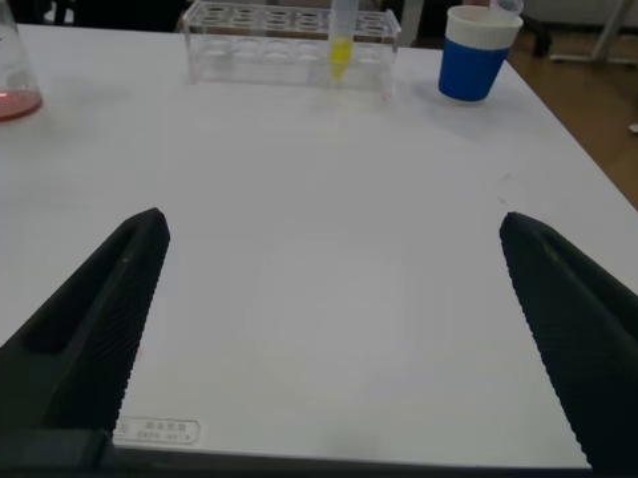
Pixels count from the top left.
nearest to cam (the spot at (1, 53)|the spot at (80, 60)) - The spot at (1, 53)
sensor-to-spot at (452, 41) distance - 47.4cm
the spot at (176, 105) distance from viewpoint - 46.8cm
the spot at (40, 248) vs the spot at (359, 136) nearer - The spot at (40, 248)
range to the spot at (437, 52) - 63.7cm
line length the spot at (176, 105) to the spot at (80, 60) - 18.4cm
